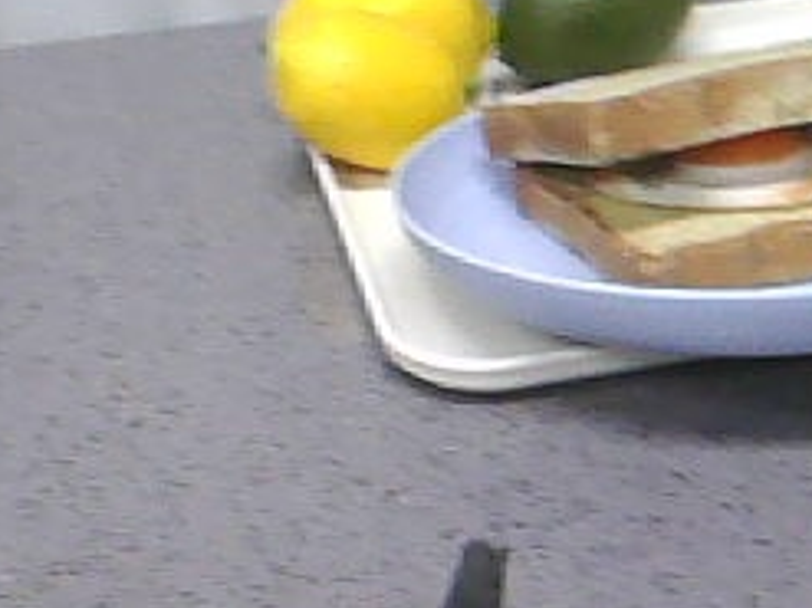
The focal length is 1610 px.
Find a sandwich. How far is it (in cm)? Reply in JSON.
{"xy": [754, 169], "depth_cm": 48.5}
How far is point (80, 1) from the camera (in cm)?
76.6
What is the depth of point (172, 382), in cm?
50.1
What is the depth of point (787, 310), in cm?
41.7
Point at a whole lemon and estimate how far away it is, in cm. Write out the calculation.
Location: (359, 80)
Edge pixels: (269, 40), (437, 124)
Size in the image = √((437 - 269)² + (124 - 40)²) = 188 px
Physical size ≈ 6.9 cm
Distance from the camera = focal length · physical size / size in the image = 1610 · 6.9 / 188 = 59.1 cm
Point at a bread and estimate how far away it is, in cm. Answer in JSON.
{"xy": [659, 106], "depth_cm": 45.7}
